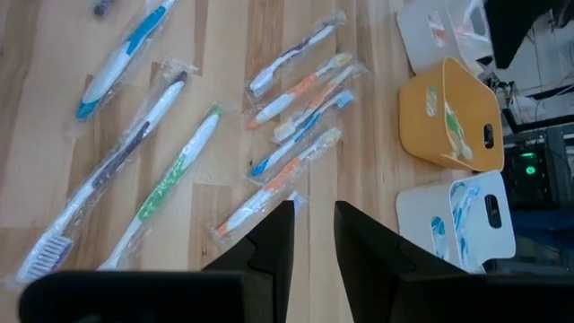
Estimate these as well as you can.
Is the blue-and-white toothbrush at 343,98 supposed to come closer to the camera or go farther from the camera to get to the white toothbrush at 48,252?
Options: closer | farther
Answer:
closer
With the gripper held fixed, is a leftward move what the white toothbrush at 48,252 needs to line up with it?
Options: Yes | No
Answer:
No
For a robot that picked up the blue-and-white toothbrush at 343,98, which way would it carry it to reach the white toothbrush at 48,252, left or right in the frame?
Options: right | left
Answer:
left
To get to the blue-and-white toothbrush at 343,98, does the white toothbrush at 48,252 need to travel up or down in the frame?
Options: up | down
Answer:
up
